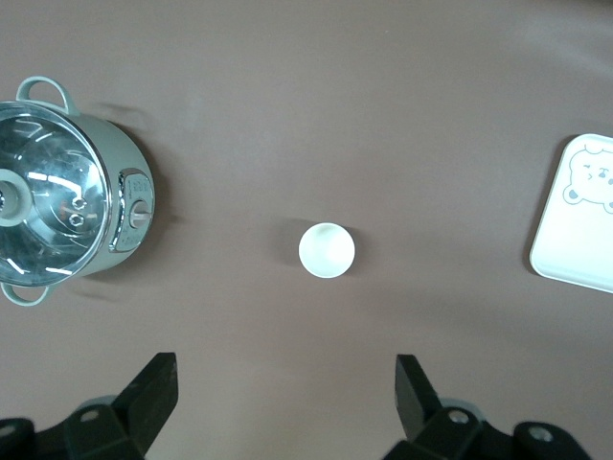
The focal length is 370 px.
Work out how the tool tip must move in its own frame to touch the cup. (Unit: metres)
right: 0.034, up: 0.008 and forward: 0.365
